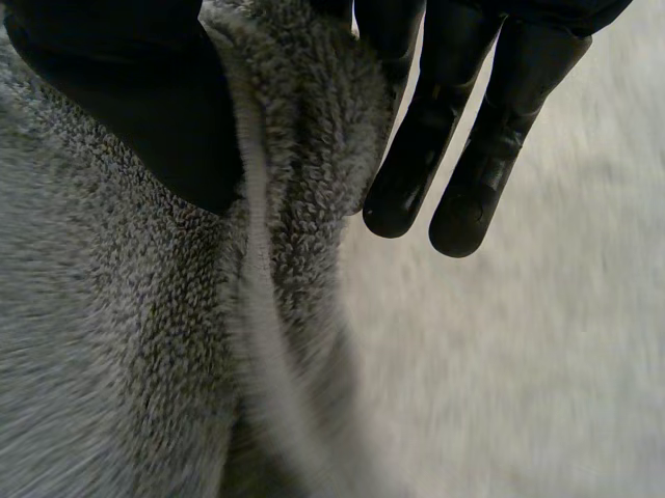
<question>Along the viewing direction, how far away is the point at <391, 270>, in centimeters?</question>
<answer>Approximately 59.5 centimeters.</answer>
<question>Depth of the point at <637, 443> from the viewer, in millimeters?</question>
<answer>It's about 464 millimeters away.</answer>
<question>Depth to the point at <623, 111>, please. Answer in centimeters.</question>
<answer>I'd say 54.0 centimeters.</answer>
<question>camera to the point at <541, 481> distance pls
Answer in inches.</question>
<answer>Roughly 19.1 inches from the viewpoint.</answer>
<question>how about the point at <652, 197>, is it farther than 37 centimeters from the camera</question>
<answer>Yep</answer>
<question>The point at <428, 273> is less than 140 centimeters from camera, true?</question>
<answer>Yep</answer>
